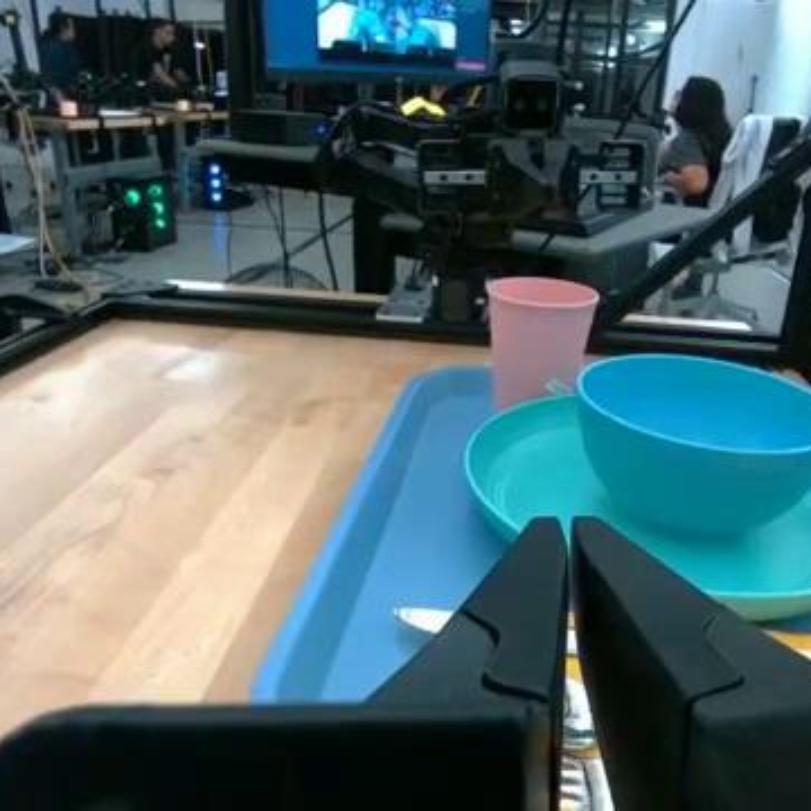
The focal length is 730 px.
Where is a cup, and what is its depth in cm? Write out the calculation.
Location: (539, 336)
Endpoints: (489, 344), (586, 337)
Size in pixels = √((586 - 489)² + (344 - 337)²) = 97 px
Physical size ≈ 7.0 cm
Depth = focal length × physical size / size in pixels = 730 × 7.0 / 97 = 52.7 cm
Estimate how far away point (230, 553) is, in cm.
40.1
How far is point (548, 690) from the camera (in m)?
0.062
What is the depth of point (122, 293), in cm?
79.1
